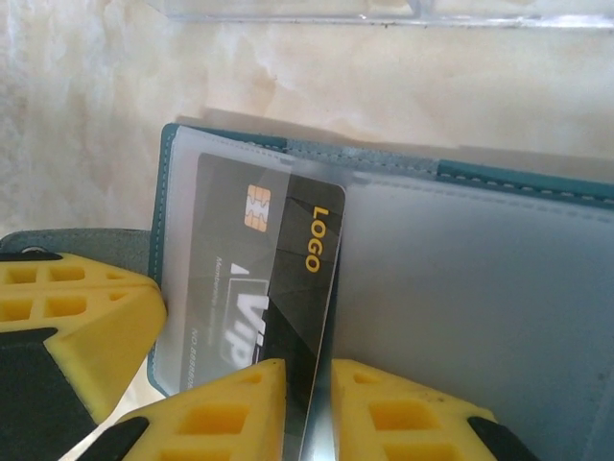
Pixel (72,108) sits nineteen centimetres from the camera.
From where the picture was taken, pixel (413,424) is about seven centimetres away.
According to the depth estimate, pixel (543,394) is seven centimetres from the camera.
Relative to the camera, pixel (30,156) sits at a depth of twenty-three centimetres.
